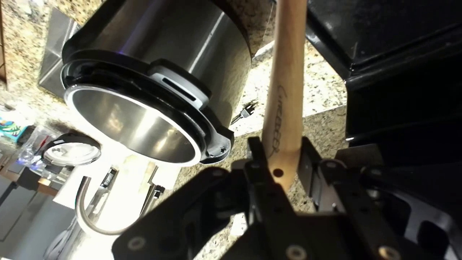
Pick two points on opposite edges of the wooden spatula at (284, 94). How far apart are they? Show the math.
Physical size ~ 2.1 cm
Opposite edges: (268, 93), (303, 97)
Size in the image = sqrt((303 - 268)**2 + (97 - 93)**2) = 35 px
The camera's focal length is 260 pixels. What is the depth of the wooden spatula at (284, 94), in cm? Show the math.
Distance = focal length * physical size / size in the image = 260 * 2.1 / 35 = 15.6 cm
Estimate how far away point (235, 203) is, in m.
0.120
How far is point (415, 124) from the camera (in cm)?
28.0
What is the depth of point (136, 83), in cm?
28.9
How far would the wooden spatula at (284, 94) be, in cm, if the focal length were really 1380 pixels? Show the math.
Distance = focal length * physical size / size in the image = 1380 * 2.1 / 35 = 82.8 cm
